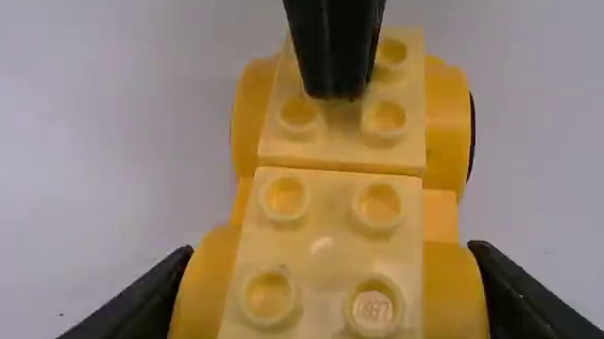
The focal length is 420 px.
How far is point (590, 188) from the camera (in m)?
0.11
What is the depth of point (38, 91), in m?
0.14
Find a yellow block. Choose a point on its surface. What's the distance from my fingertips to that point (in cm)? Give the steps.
Where the fingertips would meet: at (332, 266), depth ≈ 9.5 cm
Yellow block: at (325, 293), depth ≈ 6.5 cm
Ahead = object depth - fingertip depth = 6.5 - 9.5 = -3.0 cm
Right of the fingertips ≈ -0.1 cm
Down from the fingertips ≈ -0.7 cm
Straight-line distance = √(ahead² + right² + down²) = √((-3.0)² + (-0.1)² + (-0.7)²) = 3.1 cm
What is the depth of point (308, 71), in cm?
7.9
